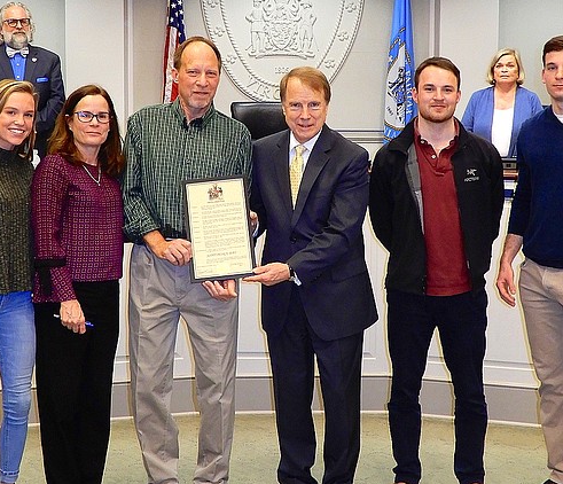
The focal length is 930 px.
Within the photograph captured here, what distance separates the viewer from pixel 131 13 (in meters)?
7.21

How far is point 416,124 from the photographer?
3.31m

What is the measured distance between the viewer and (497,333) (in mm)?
4563

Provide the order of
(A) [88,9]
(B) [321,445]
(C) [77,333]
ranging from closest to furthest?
(C) [77,333] < (B) [321,445] < (A) [88,9]

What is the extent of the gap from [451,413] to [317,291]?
1.75 metres

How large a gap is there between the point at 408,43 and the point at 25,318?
196 inches

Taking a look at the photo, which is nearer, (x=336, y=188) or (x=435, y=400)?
(x=336, y=188)

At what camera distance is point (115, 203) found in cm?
309

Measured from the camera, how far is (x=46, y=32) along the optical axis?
293 inches

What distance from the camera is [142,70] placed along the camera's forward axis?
7297mm

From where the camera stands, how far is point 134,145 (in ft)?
10.3

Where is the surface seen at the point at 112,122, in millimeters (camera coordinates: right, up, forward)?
(-565, 402, 3108)

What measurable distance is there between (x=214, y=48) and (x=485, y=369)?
7.63 ft

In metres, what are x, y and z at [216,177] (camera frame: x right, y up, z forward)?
(-0.22, 0.22, 3.09)

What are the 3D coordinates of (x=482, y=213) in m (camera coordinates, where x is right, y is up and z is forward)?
(0.70, 0.10, 3.24)

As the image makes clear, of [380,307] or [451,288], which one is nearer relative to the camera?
[451,288]

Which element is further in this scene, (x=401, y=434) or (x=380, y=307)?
(x=380, y=307)

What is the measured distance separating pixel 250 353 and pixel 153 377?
152 centimetres

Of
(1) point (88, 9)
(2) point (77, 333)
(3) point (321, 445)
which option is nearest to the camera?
(2) point (77, 333)

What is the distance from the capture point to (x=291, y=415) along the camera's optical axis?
3351 millimetres

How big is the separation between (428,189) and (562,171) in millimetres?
451

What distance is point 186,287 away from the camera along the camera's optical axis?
3.17 m

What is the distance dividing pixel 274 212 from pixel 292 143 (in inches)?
10.0
